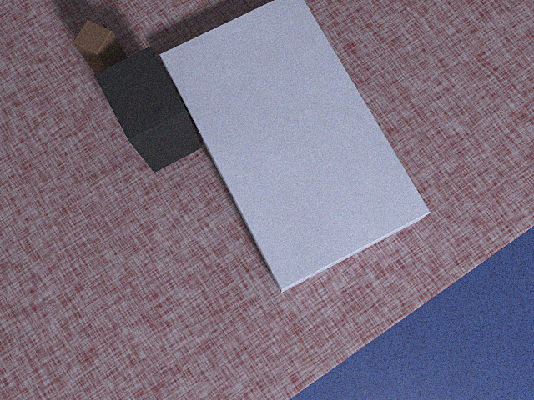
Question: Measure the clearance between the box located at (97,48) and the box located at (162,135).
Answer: Approximately 2.5 centimeters.

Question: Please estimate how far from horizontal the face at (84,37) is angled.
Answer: Approximately 0 degrees.

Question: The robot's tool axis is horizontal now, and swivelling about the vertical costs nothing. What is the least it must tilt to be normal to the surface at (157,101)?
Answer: Approximately 90 degrees.

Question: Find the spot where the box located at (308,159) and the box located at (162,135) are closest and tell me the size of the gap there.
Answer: Approximately 0.3 centimeters.

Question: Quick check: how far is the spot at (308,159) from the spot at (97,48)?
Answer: Approximately 19.5 centimeters.

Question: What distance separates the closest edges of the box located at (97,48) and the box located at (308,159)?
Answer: Approximately 3.1 centimeters.

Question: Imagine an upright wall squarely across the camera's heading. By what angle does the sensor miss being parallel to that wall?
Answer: Approximately 77 degrees.

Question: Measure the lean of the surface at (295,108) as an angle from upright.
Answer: Approximately 90 degrees.

